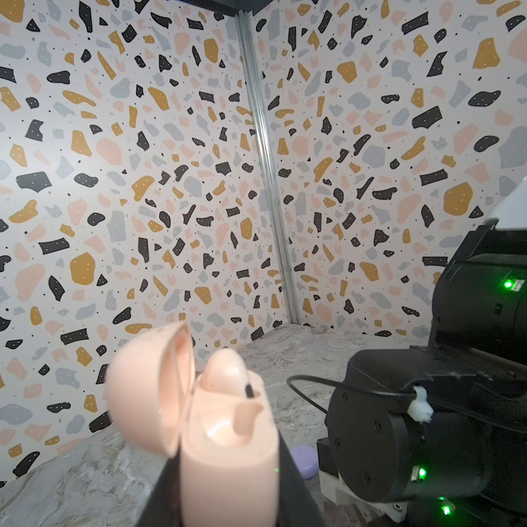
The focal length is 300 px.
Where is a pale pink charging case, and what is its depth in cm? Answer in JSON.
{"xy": [240, 485], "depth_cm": 6.6}
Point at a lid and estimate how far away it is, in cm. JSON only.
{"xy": [152, 366], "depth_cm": 7.5}
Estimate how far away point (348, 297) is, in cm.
90.9
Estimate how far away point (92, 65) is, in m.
0.657
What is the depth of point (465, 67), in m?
0.606
